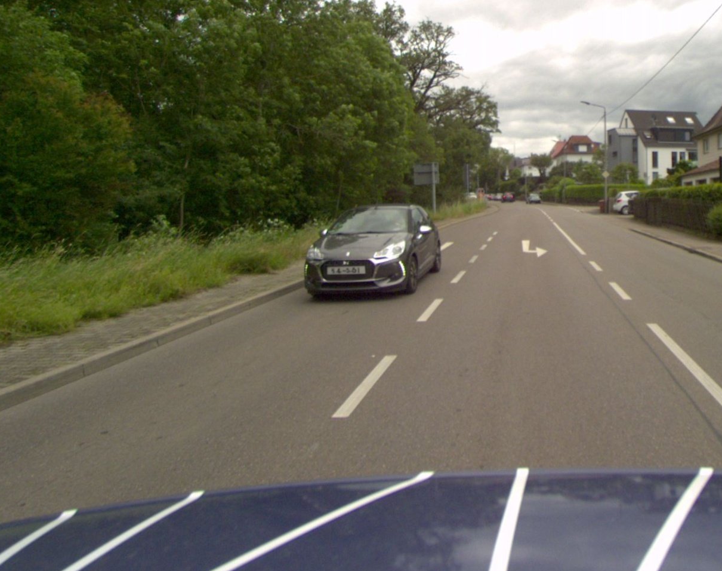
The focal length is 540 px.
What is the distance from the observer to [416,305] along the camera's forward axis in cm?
883

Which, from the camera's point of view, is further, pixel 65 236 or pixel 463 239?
pixel 463 239

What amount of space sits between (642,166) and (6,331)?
75.0 meters

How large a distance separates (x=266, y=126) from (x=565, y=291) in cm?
1763

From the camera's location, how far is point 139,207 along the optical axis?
18.1 metres

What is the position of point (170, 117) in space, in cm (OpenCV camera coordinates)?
(-604, -573, 2027)

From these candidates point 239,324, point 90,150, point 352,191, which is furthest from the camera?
point 352,191

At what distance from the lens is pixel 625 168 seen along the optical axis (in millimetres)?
58177

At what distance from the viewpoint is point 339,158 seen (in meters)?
27.8

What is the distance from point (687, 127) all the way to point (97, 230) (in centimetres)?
7410

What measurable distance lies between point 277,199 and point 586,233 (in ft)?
41.5

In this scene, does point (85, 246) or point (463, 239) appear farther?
point (463, 239)

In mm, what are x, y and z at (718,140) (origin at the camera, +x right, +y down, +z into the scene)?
(28577, -11245, 37137)

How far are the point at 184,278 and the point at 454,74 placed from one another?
1986 inches

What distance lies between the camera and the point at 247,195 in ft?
70.8

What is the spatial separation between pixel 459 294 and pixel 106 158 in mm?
8591

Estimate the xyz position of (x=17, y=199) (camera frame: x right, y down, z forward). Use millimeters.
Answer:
(-6309, -1812, 12848)

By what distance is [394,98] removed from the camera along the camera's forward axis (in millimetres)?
28062

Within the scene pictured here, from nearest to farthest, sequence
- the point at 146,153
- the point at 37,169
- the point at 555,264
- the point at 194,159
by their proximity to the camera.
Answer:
the point at 555,264, the point at 37,169, the point at 146,153, the point at 194,159

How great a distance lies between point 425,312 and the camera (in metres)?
8.23

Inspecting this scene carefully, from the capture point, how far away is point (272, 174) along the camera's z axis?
22.3 metres

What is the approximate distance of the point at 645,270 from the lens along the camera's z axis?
10561mm

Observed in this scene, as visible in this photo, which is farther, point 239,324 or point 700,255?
point 700,255
